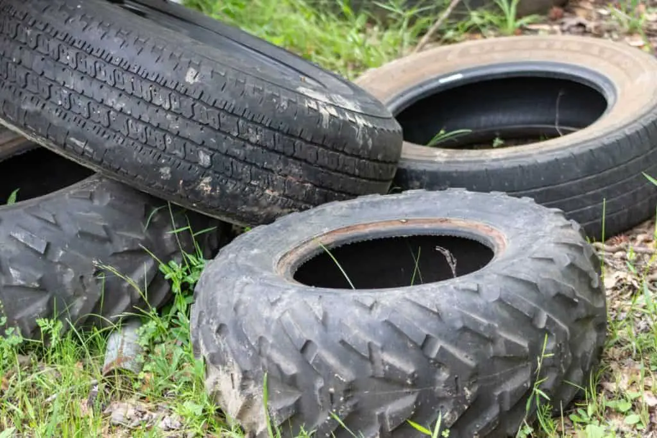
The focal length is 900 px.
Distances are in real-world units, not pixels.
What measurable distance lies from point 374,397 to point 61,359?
131 cm

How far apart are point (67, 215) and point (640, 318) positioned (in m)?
1.94

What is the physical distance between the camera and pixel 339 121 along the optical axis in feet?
10.4

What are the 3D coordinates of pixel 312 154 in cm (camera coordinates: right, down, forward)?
(-6, -23, 314)

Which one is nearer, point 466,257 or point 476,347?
point 476,347

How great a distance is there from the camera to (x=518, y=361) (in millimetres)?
2230

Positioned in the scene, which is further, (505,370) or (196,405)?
(196,405)

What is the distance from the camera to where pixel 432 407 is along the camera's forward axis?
2.18m

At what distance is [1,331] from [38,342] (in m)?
0.13

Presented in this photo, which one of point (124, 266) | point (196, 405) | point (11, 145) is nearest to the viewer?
point (196, 405)

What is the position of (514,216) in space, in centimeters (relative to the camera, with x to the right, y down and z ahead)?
(57, -1, 274)

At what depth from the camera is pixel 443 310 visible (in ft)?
7.22

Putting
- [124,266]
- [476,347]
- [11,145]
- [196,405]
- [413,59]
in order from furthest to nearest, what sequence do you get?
[413,59] → [11,145] → [124,266] → [196,405] → [476,347]

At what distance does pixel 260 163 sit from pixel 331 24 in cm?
258

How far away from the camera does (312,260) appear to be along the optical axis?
113 inches

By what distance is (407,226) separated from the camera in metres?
2.88

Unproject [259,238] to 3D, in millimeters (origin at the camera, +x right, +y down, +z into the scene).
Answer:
(-217, 61, 2836)

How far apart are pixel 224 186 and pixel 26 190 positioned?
144 centimetres

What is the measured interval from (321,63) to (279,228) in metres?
2.46

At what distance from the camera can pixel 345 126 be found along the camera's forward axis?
10.5 feet

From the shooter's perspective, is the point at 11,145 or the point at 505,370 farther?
the point at 11,145

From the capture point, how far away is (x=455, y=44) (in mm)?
4766

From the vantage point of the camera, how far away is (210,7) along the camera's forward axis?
5.65 meters
